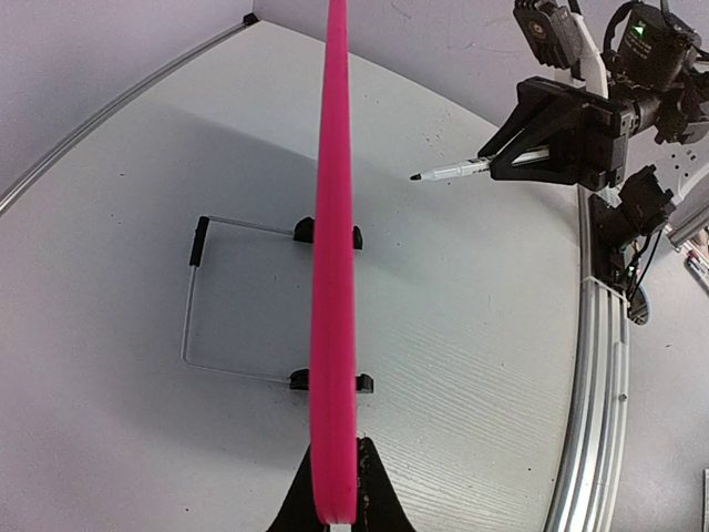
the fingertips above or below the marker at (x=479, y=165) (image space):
Below
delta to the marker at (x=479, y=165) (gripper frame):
Right 8.9 cm, up 4.2 cm, forward 17.9 cm
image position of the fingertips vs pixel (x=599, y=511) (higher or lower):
Higher
